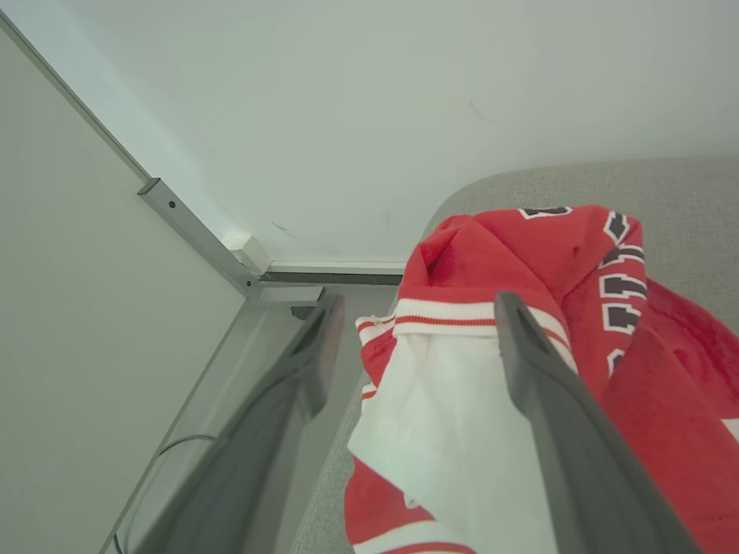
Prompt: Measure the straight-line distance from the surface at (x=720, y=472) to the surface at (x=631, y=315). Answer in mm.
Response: 67 millimetres

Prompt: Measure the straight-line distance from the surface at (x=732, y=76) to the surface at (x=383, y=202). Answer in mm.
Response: 463 millimetres

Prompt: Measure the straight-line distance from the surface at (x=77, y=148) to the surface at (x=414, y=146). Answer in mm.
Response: 508 millimetres

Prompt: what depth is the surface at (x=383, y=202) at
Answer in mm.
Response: 627 millimetres

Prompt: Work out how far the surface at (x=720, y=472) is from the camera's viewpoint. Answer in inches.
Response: 4.5 inches

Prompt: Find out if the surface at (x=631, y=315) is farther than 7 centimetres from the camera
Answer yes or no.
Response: yes

